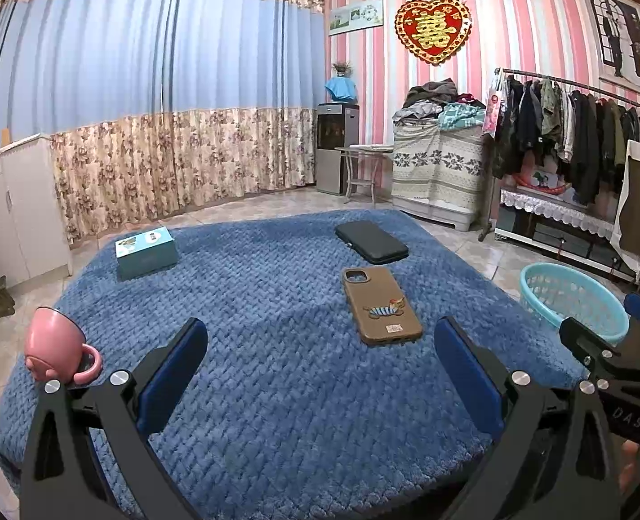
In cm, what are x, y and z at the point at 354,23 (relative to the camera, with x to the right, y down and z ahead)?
(41.2, -273.3, 233.5)

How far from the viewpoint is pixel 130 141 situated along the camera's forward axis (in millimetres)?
1760

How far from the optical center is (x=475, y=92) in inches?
74.33

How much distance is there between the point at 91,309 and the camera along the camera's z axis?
1.001ft

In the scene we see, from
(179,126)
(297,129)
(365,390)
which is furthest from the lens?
(297,129)

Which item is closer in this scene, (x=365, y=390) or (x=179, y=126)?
(x=365, y=390)

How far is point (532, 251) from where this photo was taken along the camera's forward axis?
5.586 feet

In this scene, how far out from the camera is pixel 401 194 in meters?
2.331

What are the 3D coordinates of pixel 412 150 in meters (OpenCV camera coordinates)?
(0.776, -0.903, 2.094)

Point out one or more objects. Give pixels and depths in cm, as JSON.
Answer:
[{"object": "striped charm", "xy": [380, 312], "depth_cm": 33.4}, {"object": "blue quilted blanket", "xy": [274, 406], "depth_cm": 22.1}, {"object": "tiled floor", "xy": [477, 249], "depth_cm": 173.9}]

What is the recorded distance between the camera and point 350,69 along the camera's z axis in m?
2.671

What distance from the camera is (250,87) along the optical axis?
2353mm

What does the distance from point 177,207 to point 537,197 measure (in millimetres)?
3100

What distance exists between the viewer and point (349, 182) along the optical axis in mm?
2889

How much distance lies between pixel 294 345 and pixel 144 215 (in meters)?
2.406

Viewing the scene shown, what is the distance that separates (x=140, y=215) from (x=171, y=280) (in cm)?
217.8

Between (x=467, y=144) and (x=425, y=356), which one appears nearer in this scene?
(x=425, y=356)

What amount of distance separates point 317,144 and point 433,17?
6.568 ft
